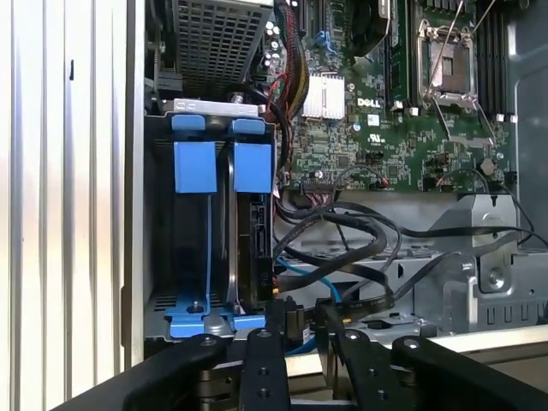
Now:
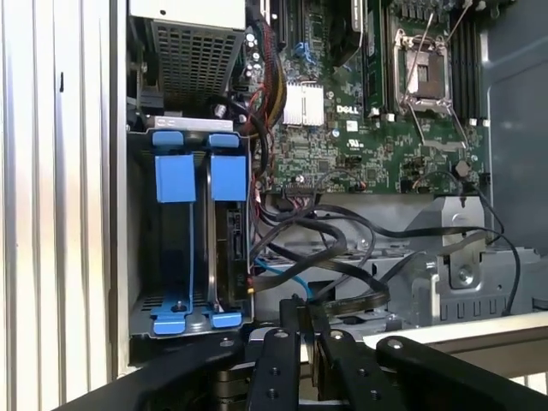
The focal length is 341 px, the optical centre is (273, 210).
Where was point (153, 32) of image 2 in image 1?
[173, 8]
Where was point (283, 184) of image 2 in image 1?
[301, 180]
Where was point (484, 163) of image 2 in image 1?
[510, 162]
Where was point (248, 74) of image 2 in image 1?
[267, 63]
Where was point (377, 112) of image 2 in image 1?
[400, 105]
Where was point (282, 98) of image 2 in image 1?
[305, 86]
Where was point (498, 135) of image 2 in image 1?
[526, 132]
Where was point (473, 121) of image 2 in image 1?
[501, 116]
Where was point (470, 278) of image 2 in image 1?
[501, 282]
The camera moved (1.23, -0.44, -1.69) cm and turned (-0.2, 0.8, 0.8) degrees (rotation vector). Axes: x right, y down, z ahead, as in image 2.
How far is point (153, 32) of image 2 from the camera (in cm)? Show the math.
Match in image 1: (173, 8)
Lens distortion: small
With the camera's turn undone = (173, 8) rotated by (0.2, -0.8, -0.8) degrees = (165, 7)
Shift in y = 7 - 32 = -25 px
Pixels from centre = 7 - 210 = -203 px
Depth = (focal length * move down - pixels from centre * move ahead) / shift = (341 * (-0.44) - (-203) * (-1.69)) / (-25) = (-150.04 - 343.07) / (-25) = -493.11 / (-25) = 19.7 cm
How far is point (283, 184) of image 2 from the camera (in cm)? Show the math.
Match in image 1: (301, 180)
Lens distortion: small
With the camera's turn undone = (301, 180) rotated by (0.2, -0.8, -0.8) degrees = (296, 178)
Shift in x = 296 - 283 = 13 px
Pixels from centre = 296 - 273 = 23 px
Depth = (focal length * move right - pixels from centre * move ahead) / shift = (341 * 1.23 - 23 * (-1.69)) / 13 = (419.43 - (-38.87)) / 13 = 458.3 / 13 = 35.3 cm
